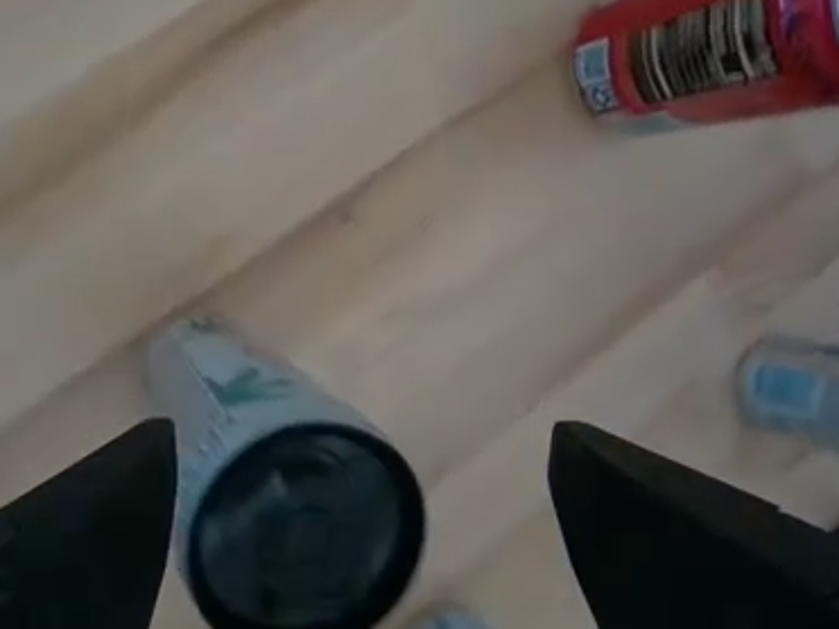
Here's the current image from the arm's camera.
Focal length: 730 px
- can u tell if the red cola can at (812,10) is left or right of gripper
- Aligning the TCP with the red cola can at (812,10) requires a shift to the right.
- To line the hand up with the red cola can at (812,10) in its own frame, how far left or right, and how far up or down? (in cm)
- In gripper coordinates, pointing the fingers straight at the red cola can at (812,10) calls for a shift of 14.5 cm to the right and 7.2 cm up.
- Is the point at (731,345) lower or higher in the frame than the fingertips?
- The point at (731,345) is higher in the frame.
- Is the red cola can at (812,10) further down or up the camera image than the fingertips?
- The red cola can at (812,10) is further up in the camera image.
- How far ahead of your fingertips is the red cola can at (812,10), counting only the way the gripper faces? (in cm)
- The along-axis distance from the fingertips to the red cola can at (812,10) works out to 15.0 cm.
